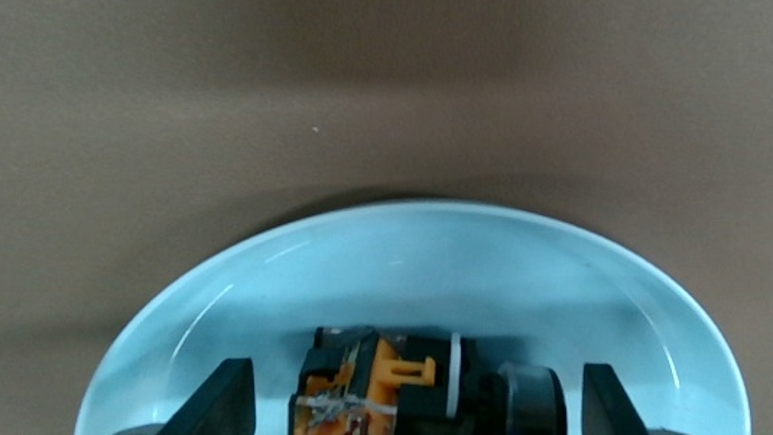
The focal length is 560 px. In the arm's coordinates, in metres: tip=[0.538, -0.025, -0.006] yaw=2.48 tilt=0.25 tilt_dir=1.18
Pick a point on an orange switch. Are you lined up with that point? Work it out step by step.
Orange switch: at (406, 432)
Spot straight below the gripper: (423, 376)
Offset right in the image ≈ -0.004 m
Offset up in the image ≈ 0.011 m (measured in the arm's xy plane; from this camera angle, the point appears below the landing spot)
Image right, in the arm's axes = (cos(yaw), sin(yaw)) = (cos(2.48), sin(2.48)) = (-0.789, 0.614)
Image up, in the arm's axes = (-sin(yaw), cos(yaw)) = (-0.614, -0.789)
Move = offset right · image right + offset up · image up = -0.004 · (-0.789, 0.614) + 0.011 · (-0.614, -0.789) = (-0.004, -0.011) m
Target = tip + move = (0.538, -0.025) + (-0.004, -0.011) = (0.534, -0.036) m
Distance to move = √((-0.004)² + (-0.011)²) = 0.012 m
Lined up (within 0.02 m)? 0.012 < 0.02, so yes
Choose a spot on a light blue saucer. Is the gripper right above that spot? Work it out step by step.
Light blue saucer: at (429, 273)
Spot straight below the gripper: (423, 376)
Offset right in the image ≈ 0.002 m
Offset up in the image ≈ 0.036 m
Image right, in the arm's axes = (cos(yaw), sin(yaw)) = (cos(2.48), sin(2.48)) = (-0.789, 0.614)
Image up, in the arm's axes = (-sin(yaw), cos(yaw)) = (-0.614, -0.789)
Move = offset right · image right + offset up · image up = 0.002 · (-0.789, 0.614) + 0.036 · (-0.614, -0.789) = (-0.024, -0.027) m
Target = tip + move = (0.538, -0.025) + (-0.024, -0.027) = (0.514, -0.052) m
Distance to move = √((-0.024)² + (-0.027)²) = 0.036 m
Lined up (within 0.02 m)? 0.036 ≥ 0.02, so no
